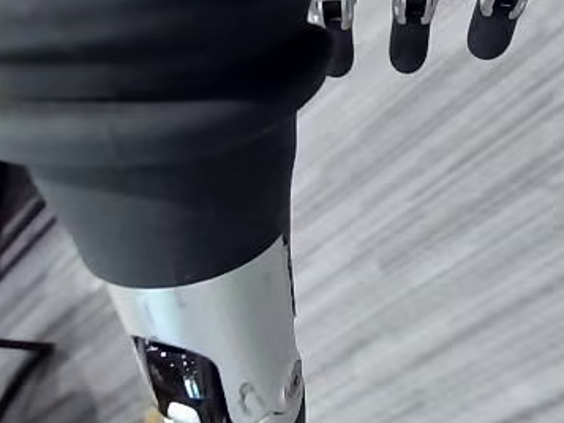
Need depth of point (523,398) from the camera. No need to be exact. around 57 cm
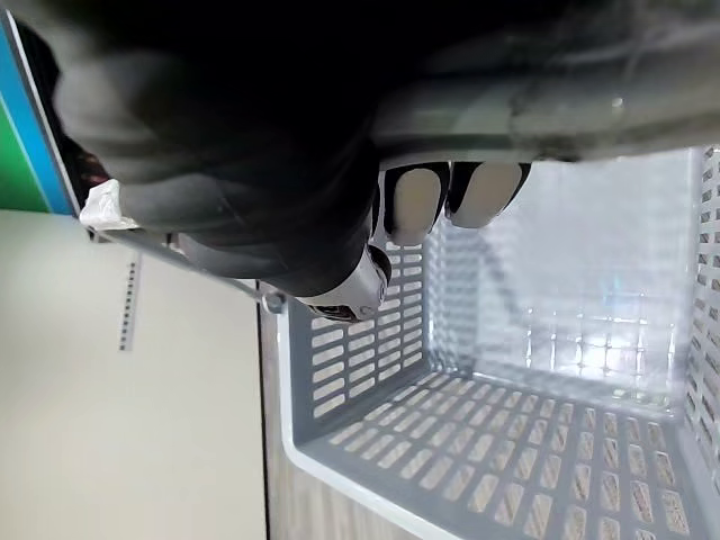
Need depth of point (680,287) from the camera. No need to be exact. around 24 cm
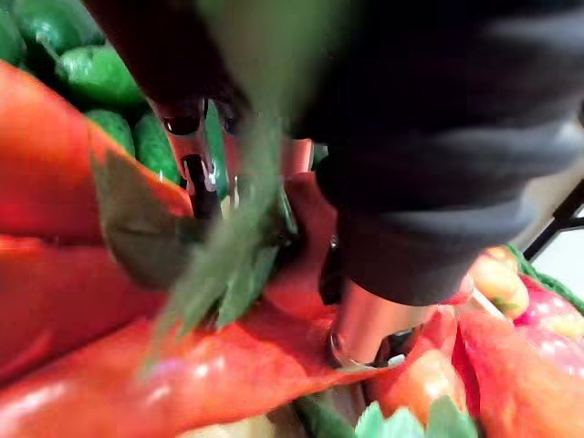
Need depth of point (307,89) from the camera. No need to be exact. around 8 cm
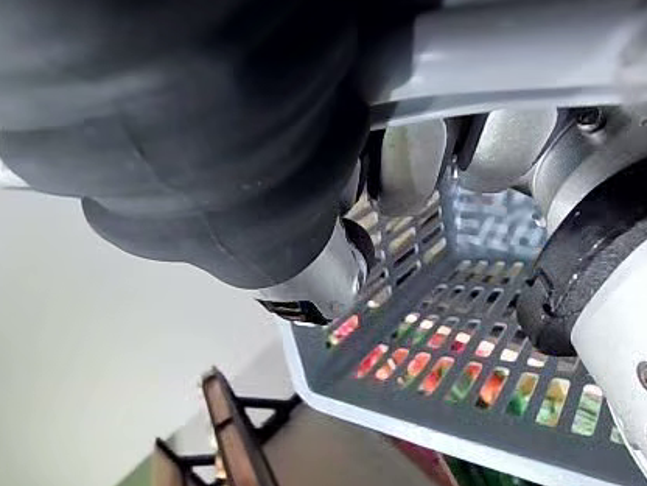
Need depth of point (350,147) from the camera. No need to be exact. around 7 cm
